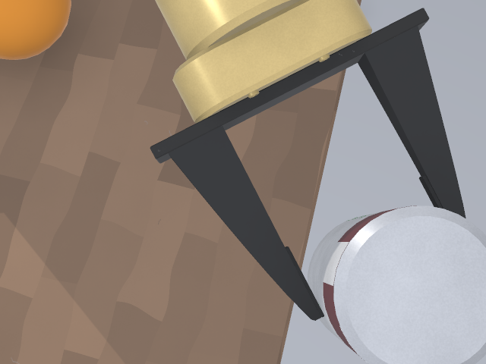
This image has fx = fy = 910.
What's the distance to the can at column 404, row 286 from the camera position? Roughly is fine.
About 34 centimeters.
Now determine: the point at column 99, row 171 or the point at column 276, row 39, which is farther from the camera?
The point at column 99, row 171, I'd say.
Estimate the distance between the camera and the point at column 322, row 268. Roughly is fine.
Estimated at 39 centimeters.
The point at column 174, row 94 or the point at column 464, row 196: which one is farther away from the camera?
The point at column 464, row 196 lies farther out.
